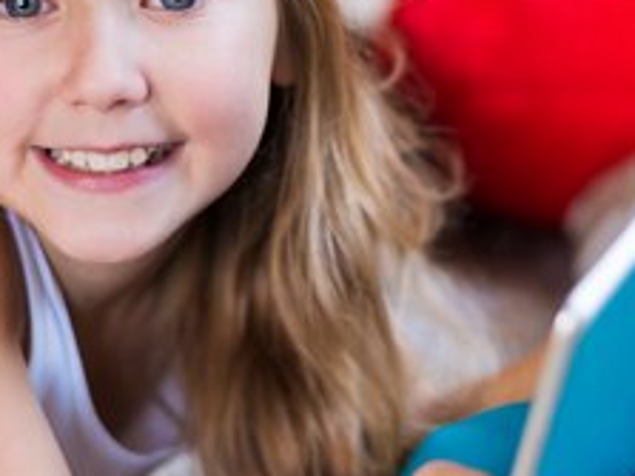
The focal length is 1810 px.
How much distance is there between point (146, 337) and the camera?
3.99ft

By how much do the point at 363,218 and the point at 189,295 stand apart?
0.13 meters

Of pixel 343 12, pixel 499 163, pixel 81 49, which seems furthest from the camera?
pixel 499 163

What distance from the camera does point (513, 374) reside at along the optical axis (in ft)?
3.86

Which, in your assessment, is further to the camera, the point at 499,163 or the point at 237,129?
the point at 499,163

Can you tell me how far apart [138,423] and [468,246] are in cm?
52

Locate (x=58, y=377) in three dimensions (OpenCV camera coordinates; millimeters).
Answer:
(-157, 85, 1098)

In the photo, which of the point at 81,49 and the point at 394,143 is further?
the point at 394,143

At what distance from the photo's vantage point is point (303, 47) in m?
1.09

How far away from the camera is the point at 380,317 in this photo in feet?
3.89

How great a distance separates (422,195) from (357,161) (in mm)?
121

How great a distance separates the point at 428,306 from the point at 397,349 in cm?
14

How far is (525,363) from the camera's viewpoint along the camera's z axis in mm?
1175

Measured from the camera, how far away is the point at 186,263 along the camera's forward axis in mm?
1189

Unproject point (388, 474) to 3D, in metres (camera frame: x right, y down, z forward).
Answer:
(0.05, 0.15, 1.17)

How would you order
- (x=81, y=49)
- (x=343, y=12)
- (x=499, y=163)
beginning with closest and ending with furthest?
(x=81, y=49) → (x=343, y=12) → (x=499, y=163)

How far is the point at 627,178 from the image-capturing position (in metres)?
1.44

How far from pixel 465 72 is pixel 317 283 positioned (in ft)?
1.35

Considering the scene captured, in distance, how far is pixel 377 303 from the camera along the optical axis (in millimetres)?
1180

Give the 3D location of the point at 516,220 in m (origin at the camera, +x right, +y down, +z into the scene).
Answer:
(0.18, -0.02, 1.65)

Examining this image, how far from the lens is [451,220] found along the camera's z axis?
1531 mm
